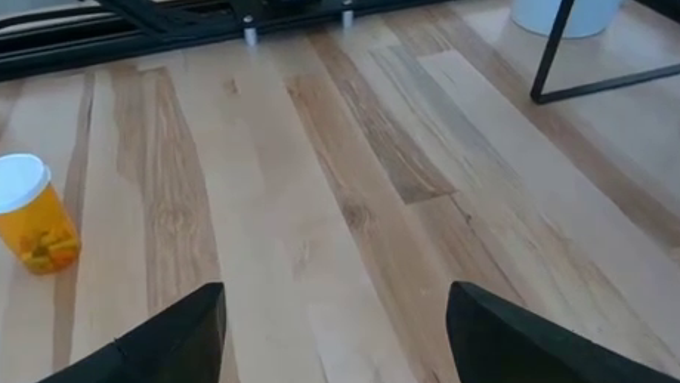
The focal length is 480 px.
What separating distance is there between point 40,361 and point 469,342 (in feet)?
0.827

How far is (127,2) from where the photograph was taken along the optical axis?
0.465 meters

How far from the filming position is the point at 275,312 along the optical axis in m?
0.271

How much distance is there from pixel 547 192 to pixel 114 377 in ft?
1.096

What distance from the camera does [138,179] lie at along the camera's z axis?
355 millimetres

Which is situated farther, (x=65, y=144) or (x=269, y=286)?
(x=65, y=144)

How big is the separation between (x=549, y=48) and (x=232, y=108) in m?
0.262

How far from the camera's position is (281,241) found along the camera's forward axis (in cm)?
31.1

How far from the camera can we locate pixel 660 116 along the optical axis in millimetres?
409

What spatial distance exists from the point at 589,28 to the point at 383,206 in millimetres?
317

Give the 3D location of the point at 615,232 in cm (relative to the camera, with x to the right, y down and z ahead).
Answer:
(17.4, 2.7, 31.8)

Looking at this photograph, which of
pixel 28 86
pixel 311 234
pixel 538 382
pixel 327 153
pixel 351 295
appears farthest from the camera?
pixel 28 86

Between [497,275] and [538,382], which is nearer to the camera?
[538,382]

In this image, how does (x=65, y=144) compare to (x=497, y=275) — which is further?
(x=65, y=144)

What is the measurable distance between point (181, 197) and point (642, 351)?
0.297m

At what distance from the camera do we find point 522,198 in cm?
34.0

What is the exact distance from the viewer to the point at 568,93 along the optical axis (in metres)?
0.431

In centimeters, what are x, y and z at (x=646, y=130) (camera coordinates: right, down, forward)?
(23.6, -4.6, 39.4)

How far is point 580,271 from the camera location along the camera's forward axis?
0.296 metres

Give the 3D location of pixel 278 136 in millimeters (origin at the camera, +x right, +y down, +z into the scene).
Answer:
(-51, -44, 392)

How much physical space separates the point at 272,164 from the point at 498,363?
0.977 ft

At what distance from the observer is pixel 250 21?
49.4 centimetres

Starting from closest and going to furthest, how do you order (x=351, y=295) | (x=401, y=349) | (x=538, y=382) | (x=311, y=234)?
(x=538, y=382), (x=401, y=349), (x=351, y=295), (x=311, y=234)
